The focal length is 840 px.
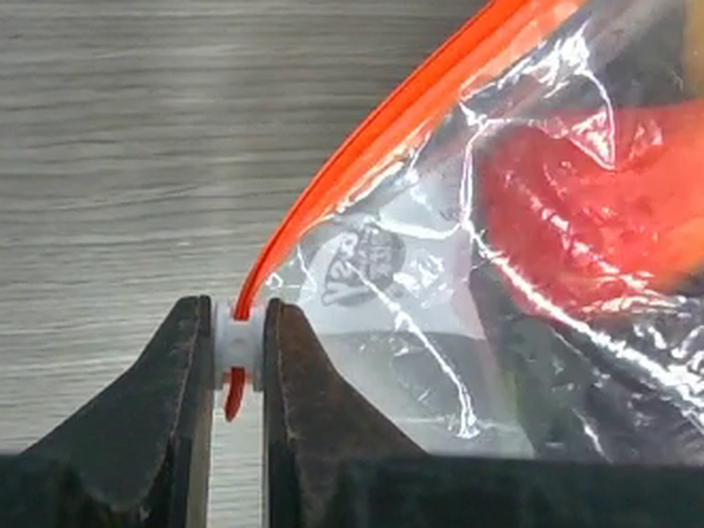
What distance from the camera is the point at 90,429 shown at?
8.8cm

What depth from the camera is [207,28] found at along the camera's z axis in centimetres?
22.1

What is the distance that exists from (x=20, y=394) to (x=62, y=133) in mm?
76

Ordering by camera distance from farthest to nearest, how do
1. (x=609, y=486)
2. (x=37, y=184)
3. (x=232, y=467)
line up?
(x=232, y=467)
(x=37, y=184)
(x=609, y=486)

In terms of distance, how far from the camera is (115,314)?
23.3cm

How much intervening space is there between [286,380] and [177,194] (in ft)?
0.439

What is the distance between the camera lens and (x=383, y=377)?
0.247 m

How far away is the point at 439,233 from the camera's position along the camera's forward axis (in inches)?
9.02

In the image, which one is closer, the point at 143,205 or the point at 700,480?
the point at 700,480

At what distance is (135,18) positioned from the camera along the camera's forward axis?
0.706ft

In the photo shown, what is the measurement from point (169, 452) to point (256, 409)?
16.9cm

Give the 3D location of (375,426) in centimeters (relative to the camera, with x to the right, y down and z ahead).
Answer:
(0.2, 1.8, 9.3)

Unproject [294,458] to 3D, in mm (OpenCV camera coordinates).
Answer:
(-6, 19, 82)

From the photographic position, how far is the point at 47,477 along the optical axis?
0.131ft

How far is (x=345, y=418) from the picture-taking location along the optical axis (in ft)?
0.308

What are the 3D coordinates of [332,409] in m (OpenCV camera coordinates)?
(-0.002, 0.017, 0.097)

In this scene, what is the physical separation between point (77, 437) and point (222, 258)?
15.3 centimetres

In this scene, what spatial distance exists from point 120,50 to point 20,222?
0.179 feet

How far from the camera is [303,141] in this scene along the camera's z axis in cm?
23.6

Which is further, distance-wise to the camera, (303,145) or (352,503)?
(303,145)

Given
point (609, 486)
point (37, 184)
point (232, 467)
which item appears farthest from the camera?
point (232, 467)
